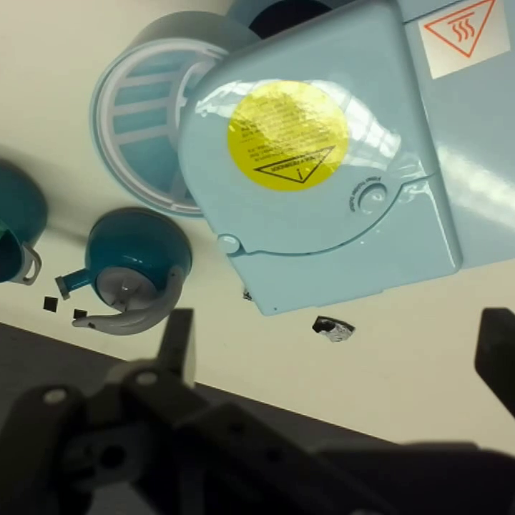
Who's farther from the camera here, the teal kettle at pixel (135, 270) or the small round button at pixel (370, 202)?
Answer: The teal kettle.
